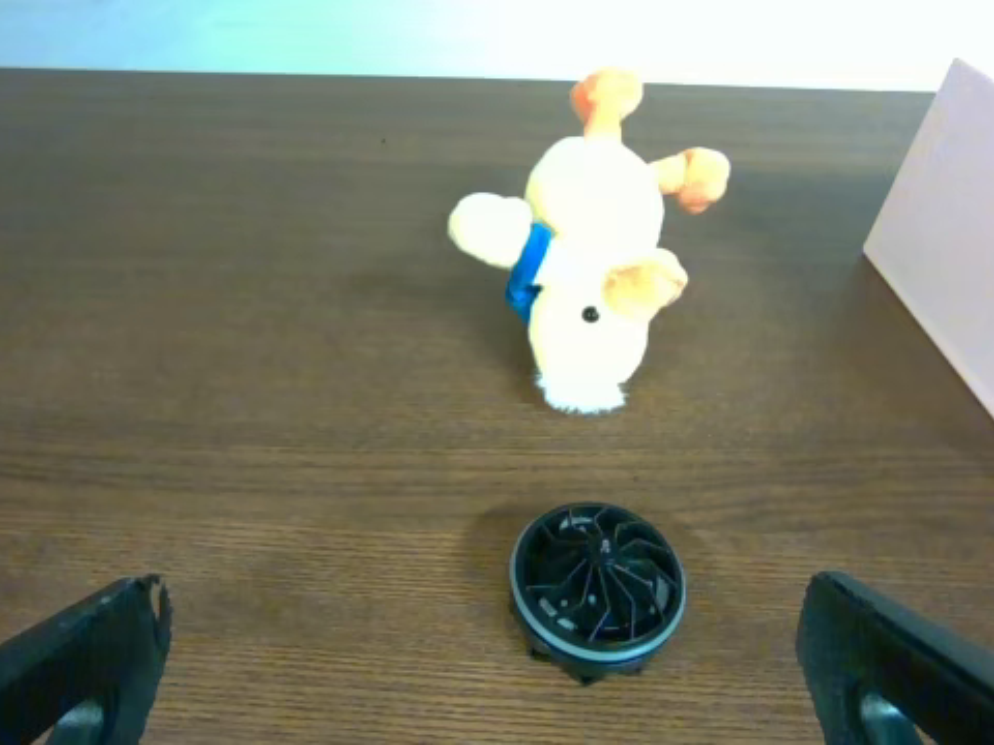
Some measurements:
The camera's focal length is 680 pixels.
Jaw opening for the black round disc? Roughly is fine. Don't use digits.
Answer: fifty-one millimetres
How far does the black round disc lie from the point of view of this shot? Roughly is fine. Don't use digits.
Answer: one hundred ninety-five millimetres
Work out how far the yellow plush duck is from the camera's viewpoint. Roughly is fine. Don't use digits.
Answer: two hundred seventy millimetres
